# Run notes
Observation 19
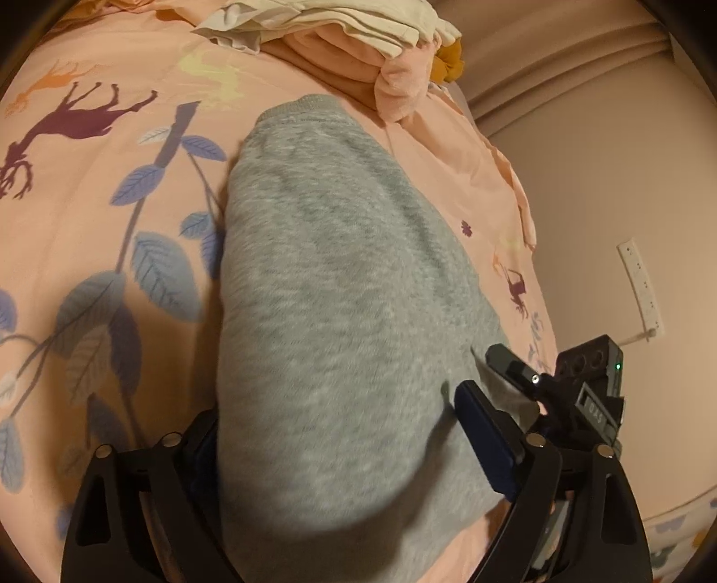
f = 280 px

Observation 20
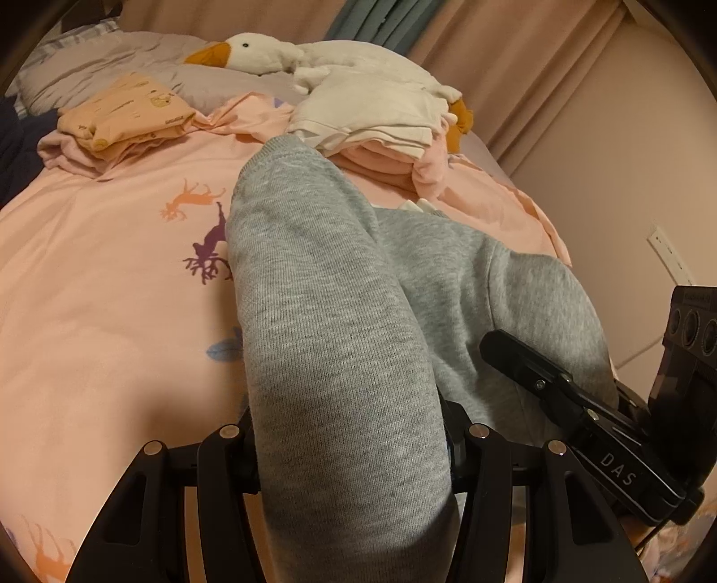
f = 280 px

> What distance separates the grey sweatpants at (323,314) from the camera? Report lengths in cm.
about 8.3 centimetres
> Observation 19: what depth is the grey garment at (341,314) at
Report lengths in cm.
about 9.1 centimetres
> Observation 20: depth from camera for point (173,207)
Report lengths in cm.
about 22.6 centimetres
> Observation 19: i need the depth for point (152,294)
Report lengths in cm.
about 8.5 centimetres
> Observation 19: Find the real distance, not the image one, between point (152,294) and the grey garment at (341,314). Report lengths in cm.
about 7.4 centimetres
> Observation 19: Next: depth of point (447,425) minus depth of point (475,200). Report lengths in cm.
about -34.5 centimetres
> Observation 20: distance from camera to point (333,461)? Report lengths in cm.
about 6.4 centimetres
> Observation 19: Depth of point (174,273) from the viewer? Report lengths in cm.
about 9.3 centimetres
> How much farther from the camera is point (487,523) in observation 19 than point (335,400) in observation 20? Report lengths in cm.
10.6 centimetres
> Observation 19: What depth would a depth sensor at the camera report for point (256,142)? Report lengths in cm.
about 11.9 centimetres
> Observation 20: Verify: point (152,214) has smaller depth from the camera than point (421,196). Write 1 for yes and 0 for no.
1
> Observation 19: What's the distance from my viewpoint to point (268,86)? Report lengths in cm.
about 18.2 centimetres
